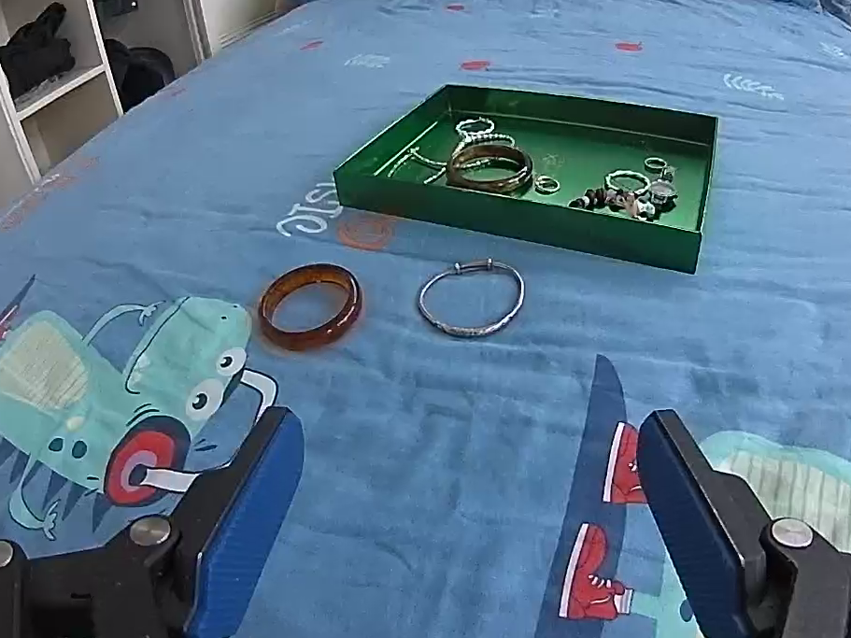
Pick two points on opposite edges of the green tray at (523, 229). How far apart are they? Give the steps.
Actual span ≈ 31.0 cm
Edges: (372, 136), (708, 196)
Apparent span = √((708 - 372)² + (196 - 136)²) = 341 px
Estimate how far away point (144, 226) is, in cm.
51.5
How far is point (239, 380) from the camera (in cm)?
34.8
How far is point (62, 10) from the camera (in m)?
1.134
